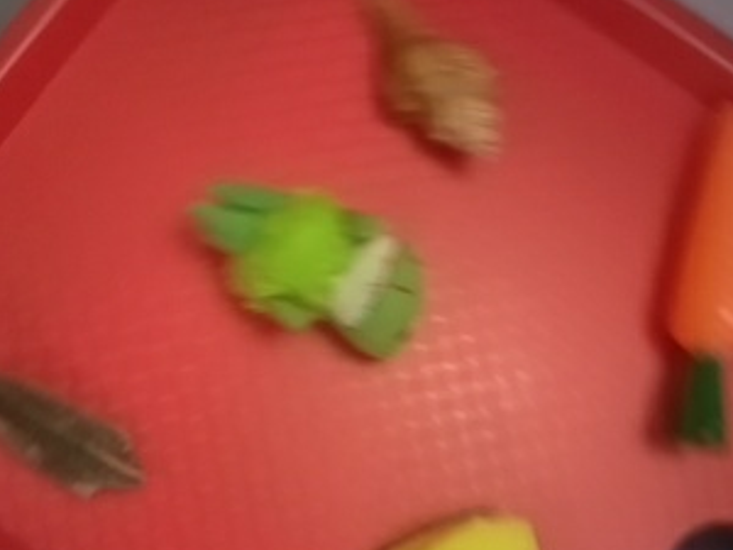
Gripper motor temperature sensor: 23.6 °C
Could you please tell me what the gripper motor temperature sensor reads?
The gripper motor temperature sensor reads 23.6 °C.
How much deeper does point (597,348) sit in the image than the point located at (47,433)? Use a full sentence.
Point (597,348) is more remote from the camera than the point located at (47,433) by 1.5 inches.
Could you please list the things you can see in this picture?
I can see a red tray holding a small green figure, a tan spiral shell, an orange item with a green end, a brown leaf-shaped item, part of a yellow object and part of a dark object.
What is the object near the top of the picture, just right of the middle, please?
A tan spiral seashell
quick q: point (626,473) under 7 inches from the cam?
nope
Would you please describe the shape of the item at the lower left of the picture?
It is long and flat, rather like a leaf or a feather.
